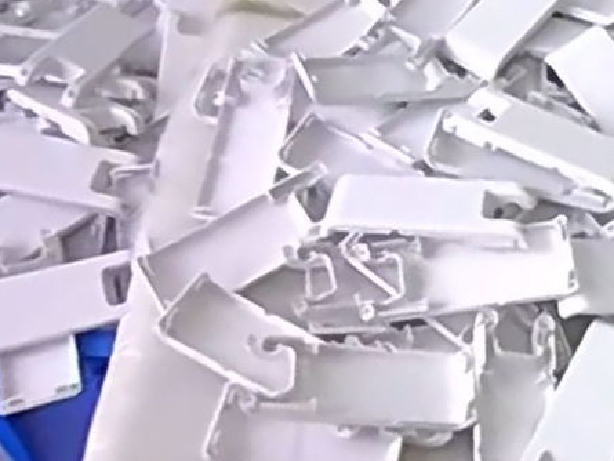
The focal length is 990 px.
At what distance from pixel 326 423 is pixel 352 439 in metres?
0.016

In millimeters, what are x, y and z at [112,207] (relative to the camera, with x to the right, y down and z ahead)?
(-108, -14, 586)

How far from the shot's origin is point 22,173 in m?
0.595

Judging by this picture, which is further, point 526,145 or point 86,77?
point 86,77

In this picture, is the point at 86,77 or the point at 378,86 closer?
the point at 378,86

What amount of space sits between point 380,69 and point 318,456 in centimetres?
22.2

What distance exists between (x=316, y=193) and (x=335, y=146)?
3.2cm

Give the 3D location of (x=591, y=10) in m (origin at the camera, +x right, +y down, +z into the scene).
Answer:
(0.178, -0.138, 0.600)

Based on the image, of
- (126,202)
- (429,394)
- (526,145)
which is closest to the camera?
(429,394)

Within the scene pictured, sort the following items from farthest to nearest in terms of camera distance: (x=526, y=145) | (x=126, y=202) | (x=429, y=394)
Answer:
1. (x=126, y=202)
2. (x=526, y=145)
3. (x=429, y=394)

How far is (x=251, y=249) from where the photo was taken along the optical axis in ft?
1.676

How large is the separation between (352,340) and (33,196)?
0.216 m

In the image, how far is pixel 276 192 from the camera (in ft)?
1.698

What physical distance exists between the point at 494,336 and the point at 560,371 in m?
0.036

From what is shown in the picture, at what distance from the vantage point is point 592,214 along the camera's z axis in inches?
19.60

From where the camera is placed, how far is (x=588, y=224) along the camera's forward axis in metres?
0.498

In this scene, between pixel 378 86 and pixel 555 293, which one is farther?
pixel 378 86

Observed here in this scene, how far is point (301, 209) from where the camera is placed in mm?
522

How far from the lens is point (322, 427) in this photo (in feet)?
1.504

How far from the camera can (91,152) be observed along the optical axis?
59.2cm

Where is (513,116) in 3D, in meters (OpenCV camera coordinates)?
(0.111, -0.061, 0.520)

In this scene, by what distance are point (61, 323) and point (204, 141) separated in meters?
0.120

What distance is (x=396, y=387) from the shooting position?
46.1cm
